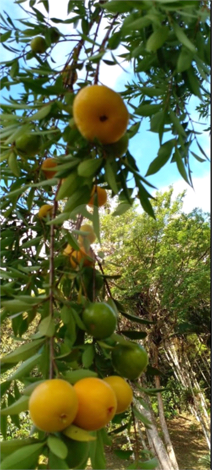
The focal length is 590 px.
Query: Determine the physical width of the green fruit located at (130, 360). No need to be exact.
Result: around 4 centimeters
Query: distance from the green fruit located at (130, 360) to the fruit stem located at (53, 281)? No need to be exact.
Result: around 11 centimeters
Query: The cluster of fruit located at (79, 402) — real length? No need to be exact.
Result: around 9 centimeters
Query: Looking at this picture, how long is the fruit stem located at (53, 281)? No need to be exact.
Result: around 19 centimeters
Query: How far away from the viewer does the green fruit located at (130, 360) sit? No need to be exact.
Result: around 58 centimeters
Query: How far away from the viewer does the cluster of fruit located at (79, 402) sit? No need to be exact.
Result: around 51 centimeters
